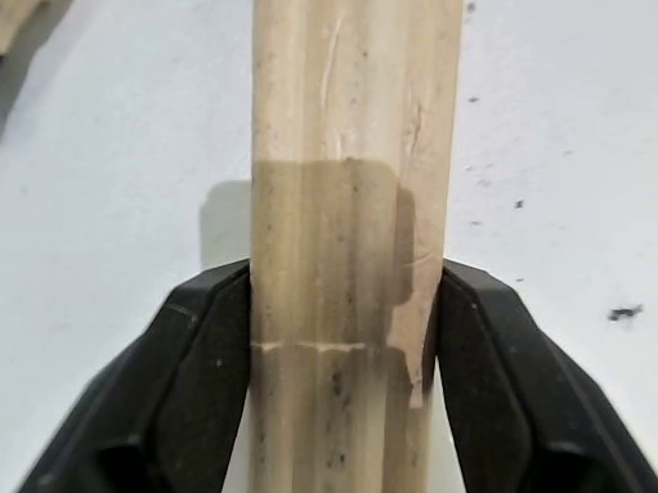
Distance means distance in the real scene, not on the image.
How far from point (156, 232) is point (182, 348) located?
61mm

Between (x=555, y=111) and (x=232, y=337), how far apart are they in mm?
101

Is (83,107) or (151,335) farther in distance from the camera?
(83,107)

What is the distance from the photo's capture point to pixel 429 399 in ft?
0.288

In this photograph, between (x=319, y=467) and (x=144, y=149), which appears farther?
(x=144, y=149)

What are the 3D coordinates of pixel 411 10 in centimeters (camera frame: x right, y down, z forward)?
(1.7, -4.9, 8.0)

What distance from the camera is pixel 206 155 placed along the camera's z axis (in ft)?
0.369

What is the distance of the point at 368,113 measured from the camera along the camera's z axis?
0.082 meters

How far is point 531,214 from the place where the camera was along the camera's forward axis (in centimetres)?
10.7

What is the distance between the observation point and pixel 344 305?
8.3cm

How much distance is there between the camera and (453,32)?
0.266ft

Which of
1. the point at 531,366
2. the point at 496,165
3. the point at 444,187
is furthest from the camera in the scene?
the point at 496,165

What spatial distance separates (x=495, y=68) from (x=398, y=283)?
0.067 metres

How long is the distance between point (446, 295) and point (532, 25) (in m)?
0.078

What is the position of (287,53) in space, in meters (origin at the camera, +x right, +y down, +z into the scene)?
(-0.009, -0.041, 0.083)

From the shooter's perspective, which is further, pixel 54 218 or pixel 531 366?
pixel 54 218

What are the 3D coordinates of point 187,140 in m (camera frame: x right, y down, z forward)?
(-0.040, -0.030, 0.112)

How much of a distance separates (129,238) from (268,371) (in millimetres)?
60

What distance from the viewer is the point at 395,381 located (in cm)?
8.5

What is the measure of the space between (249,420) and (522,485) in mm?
60

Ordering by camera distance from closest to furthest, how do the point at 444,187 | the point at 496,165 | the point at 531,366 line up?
the point at 531,366 < the point at 444,187 < the point at 496,165

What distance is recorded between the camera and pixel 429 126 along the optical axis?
0.082m

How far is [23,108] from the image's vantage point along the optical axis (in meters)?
0.112
